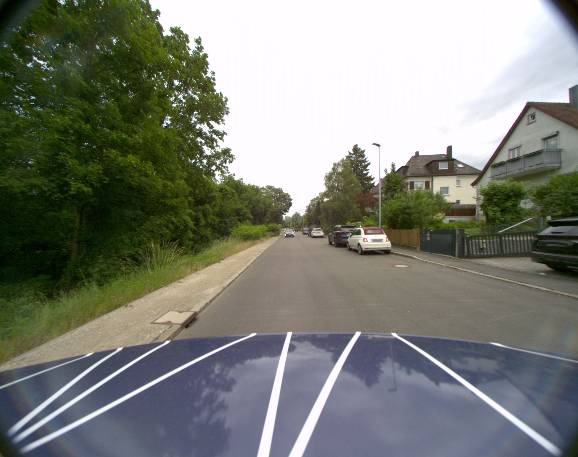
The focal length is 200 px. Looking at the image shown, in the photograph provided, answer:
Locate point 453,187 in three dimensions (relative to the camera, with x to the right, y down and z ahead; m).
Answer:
(22.46, -5.90, 27.88)

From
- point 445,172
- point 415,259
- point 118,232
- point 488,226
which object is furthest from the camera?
point 445,172

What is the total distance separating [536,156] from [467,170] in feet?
55.9

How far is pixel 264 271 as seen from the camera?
810 cm

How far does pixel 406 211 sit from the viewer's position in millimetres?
12184

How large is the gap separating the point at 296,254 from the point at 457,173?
2884cm

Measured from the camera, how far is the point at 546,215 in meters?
10.3

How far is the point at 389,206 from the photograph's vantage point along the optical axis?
1388 cm

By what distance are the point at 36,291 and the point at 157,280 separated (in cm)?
513

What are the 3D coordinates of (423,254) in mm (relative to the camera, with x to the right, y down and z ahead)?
(6928, 1213, 10580)

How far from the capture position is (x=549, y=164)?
13.6 meters

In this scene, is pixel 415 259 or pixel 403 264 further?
pixel 415 259

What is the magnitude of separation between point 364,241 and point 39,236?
13.2 metres

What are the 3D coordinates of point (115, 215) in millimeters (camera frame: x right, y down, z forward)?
(-6355, -564, 7367)

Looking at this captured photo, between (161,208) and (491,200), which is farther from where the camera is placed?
(491,200)

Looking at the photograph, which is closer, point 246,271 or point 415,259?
point 246,271

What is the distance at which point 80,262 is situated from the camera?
26.1 feet

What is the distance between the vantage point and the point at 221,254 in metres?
9.99

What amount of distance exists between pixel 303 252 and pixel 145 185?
31.5ft

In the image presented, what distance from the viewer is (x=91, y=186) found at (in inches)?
219

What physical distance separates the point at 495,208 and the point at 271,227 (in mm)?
34648

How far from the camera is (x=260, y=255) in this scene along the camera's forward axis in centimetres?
1229

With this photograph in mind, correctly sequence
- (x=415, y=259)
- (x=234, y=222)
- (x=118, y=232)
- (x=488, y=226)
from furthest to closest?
(x=234, y=222) → (x=488, y=226) → (x=415, y=259) → (x=118, y=232)
